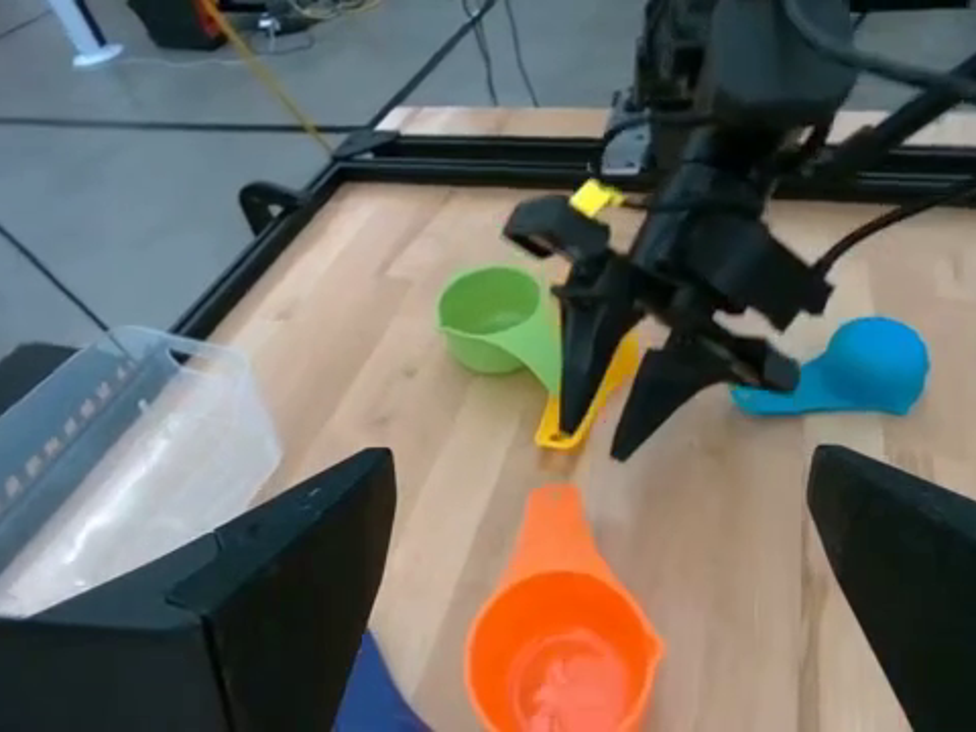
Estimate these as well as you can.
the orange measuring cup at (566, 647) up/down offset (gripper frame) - down by 19.9 centimeters
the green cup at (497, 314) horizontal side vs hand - left
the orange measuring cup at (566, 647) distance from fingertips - 26.8 centimeters
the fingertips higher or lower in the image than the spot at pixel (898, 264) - lower
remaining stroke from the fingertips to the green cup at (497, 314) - 39.9 centimeters
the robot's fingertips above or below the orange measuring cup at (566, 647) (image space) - above
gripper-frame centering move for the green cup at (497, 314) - left by 5.0 centimeters / down by 7.6 centimeters
